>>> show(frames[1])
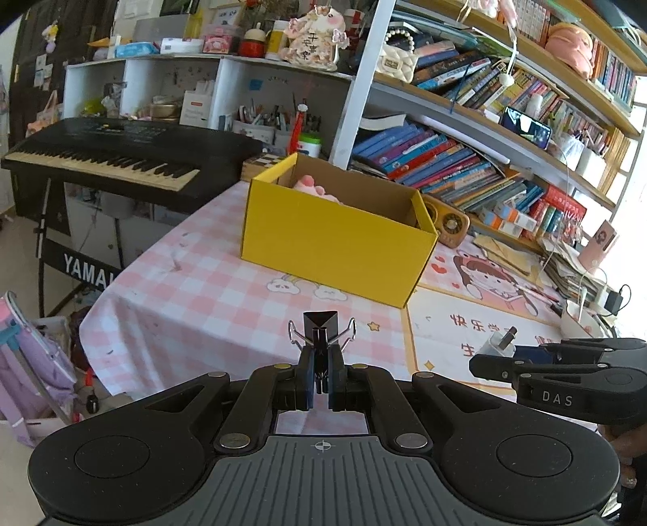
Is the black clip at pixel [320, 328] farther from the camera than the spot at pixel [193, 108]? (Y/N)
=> N
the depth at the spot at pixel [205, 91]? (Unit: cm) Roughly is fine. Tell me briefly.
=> Looks like 79 centimeters.
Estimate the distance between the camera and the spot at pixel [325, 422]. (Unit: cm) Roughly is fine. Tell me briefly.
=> It's roughly 32 centimeters from the lens.
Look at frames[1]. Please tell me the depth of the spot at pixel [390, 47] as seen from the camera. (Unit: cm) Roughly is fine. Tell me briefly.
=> Estimated at 59 centimeters.
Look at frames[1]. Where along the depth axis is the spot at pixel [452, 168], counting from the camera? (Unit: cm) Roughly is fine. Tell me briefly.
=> 80 centimeters from the camera.
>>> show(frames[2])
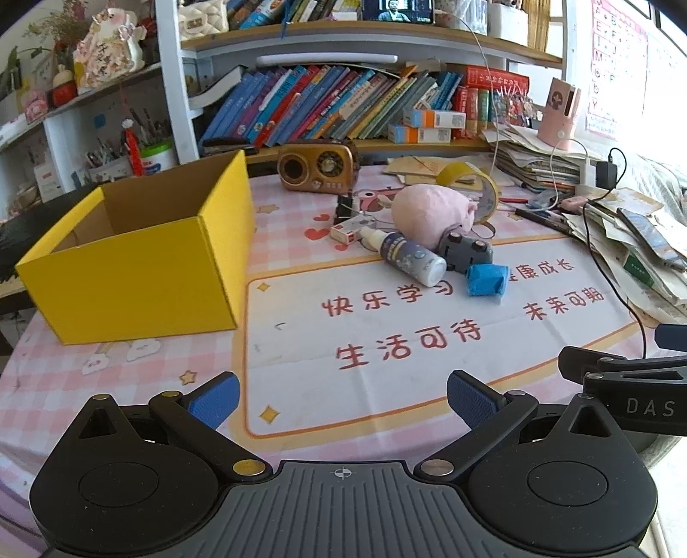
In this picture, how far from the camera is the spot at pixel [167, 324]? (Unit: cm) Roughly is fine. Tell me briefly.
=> Approximately 28 centimeters.
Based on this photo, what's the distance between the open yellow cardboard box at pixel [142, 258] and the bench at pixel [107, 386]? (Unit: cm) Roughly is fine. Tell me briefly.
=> It comes to 13 centimeters.
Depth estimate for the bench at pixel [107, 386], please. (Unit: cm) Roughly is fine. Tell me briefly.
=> Estimated at 24 centimeters.
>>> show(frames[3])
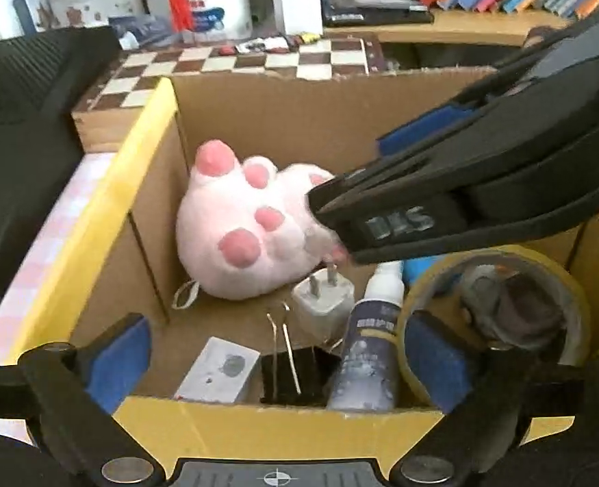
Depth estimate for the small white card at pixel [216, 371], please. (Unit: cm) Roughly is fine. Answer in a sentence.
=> The camera is 27 centimeters from the small white card at pixel [216, 371].
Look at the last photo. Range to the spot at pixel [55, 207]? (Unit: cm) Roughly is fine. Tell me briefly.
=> Around 40 centimeters.
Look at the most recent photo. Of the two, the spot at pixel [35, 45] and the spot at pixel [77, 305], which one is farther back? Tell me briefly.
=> The spot at pixel [35, 45] is the farther one.
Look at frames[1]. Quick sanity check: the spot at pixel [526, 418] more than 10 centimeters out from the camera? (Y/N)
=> N
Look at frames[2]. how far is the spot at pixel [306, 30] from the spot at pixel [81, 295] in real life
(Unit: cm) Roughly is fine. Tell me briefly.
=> ~63 centimeters
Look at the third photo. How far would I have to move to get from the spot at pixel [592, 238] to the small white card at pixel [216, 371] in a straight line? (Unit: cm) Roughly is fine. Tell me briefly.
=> Around 21 centimeters.
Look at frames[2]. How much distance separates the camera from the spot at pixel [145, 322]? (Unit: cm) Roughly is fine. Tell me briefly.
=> Depth: 27 centimeters.
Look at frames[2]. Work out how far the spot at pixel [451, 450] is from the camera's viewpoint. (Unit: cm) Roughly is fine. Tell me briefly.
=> Maybe 7 centimeters.
